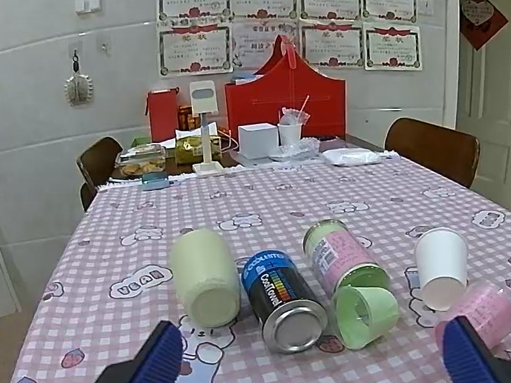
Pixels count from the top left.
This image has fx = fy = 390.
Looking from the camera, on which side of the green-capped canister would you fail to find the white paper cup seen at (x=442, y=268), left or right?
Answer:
left
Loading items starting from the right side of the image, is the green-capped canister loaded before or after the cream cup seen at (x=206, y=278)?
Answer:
before
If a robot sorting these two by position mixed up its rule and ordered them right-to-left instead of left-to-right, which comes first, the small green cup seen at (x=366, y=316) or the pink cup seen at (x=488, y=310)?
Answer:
the pink cup
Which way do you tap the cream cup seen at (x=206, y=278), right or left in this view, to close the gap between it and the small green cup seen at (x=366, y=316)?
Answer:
right
